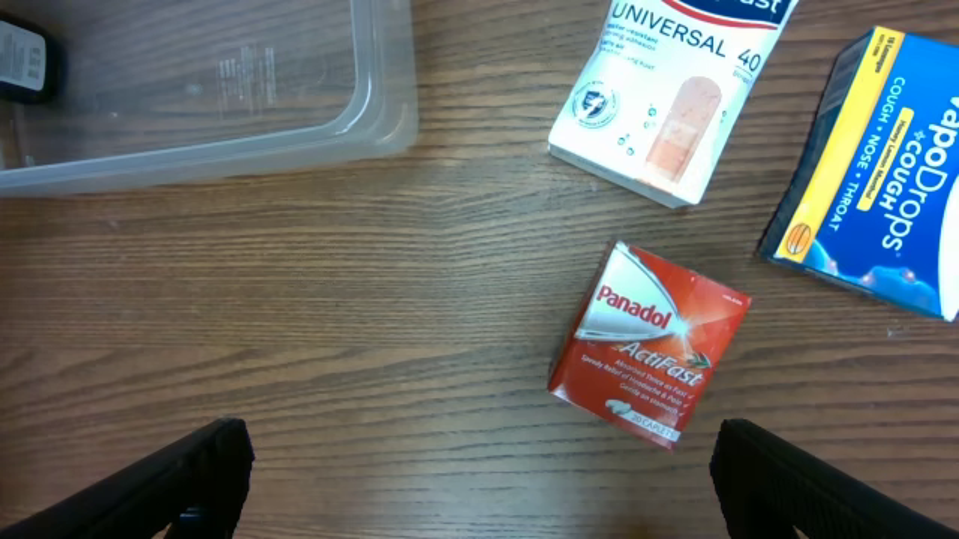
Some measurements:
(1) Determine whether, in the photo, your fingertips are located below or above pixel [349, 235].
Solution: below
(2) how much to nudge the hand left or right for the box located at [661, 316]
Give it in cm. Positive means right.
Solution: 9.1
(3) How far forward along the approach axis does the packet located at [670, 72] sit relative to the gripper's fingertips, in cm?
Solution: 16.6
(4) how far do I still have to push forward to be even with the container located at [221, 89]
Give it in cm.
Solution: 25.8
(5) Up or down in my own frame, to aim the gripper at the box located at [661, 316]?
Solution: down
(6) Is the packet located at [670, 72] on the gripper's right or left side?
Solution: right
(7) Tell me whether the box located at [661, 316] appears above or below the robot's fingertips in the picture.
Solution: above
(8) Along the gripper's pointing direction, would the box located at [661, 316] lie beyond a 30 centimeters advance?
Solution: no
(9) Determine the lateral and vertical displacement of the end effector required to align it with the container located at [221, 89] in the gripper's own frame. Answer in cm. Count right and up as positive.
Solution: (-16.6, 4.7)
